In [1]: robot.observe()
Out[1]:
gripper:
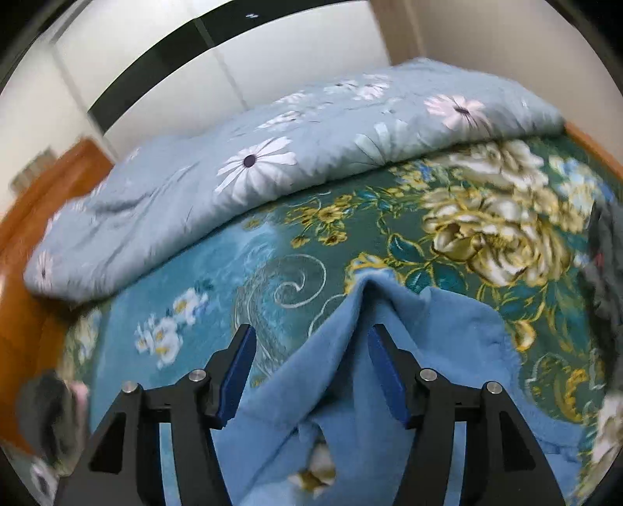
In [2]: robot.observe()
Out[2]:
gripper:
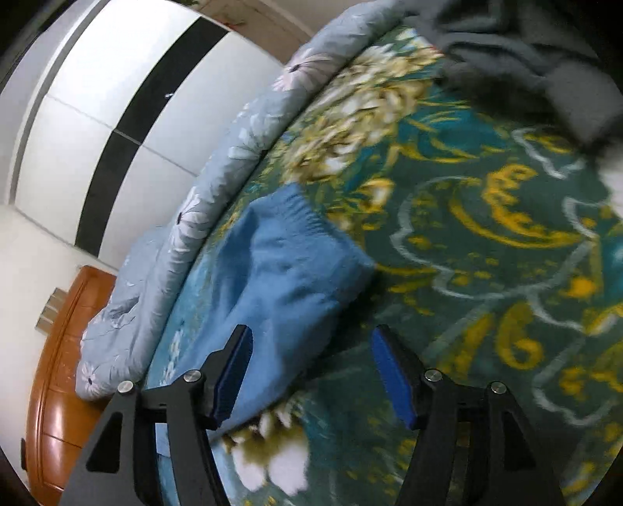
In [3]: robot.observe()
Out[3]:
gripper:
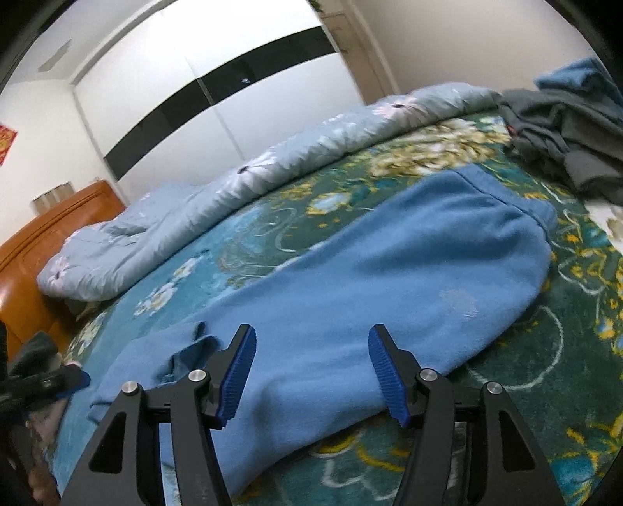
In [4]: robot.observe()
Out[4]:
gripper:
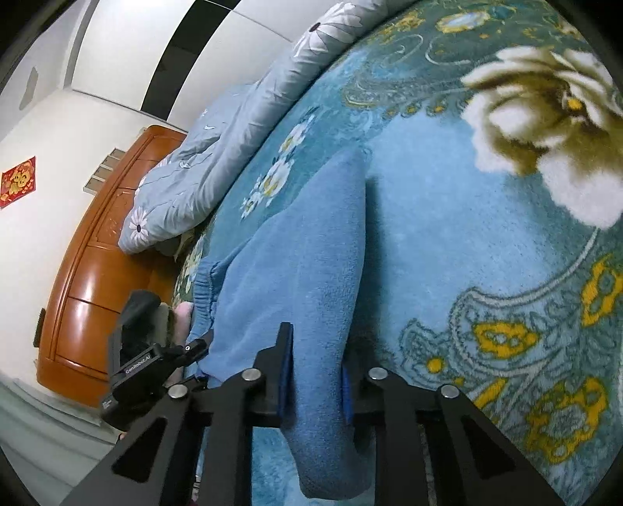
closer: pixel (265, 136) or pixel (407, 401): pixel (407, 401)
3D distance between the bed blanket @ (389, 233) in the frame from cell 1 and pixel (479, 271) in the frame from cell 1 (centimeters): 13.6
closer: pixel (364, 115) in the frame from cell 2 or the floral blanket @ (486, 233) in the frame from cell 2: floral blanket @ (486, 233) in the frame from cell 2
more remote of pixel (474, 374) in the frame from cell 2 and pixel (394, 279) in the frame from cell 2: pixel (394, 279) in the frame from cell 2
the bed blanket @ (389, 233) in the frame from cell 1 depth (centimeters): 31.7
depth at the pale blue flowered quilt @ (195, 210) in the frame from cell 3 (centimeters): 59.0
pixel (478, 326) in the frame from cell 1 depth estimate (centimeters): 17.8
